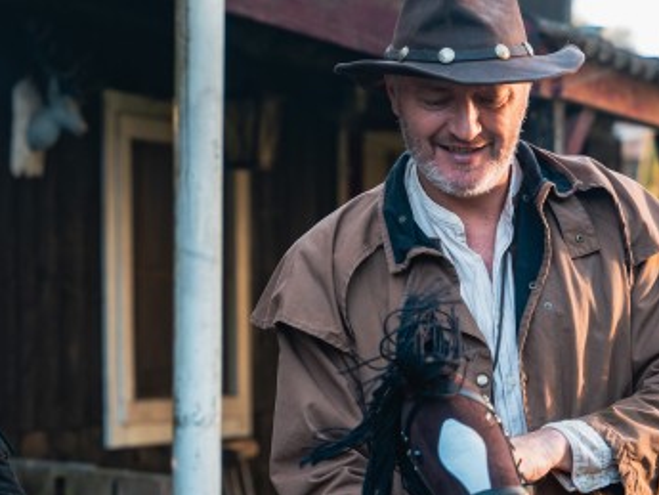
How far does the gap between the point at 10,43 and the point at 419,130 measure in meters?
4.54

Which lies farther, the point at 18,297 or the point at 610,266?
the point at 18,297

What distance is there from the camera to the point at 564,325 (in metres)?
2.90

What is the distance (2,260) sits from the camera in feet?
23.5

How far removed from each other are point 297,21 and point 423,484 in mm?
3976

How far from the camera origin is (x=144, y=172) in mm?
8206

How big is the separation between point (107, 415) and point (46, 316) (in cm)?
65

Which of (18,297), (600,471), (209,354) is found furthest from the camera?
(18,297)

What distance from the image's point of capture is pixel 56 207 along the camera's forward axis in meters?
7.55

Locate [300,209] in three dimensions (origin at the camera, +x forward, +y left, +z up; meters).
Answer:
(9.23, 0.15, 0.20)

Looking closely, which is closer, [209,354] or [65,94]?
[209,354]

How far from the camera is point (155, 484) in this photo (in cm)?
588

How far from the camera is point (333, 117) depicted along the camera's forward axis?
9.31m

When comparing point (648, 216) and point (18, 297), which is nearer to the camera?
point (648, 216)

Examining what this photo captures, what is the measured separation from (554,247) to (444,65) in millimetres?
356

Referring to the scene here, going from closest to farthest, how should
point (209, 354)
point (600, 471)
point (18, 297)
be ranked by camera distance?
1. point (600, 471)
2. point (209, 354)
3. point (18, 297)

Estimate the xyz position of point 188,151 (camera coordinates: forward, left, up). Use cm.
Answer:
(430, 35, 24)

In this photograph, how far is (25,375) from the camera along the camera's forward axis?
7.31 metres

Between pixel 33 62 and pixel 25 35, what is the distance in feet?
0.38

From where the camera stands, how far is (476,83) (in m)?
2.86

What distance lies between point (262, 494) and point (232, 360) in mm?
771

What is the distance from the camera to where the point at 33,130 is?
23.6ft

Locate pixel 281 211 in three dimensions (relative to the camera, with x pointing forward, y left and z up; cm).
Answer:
(910, 25, 19)
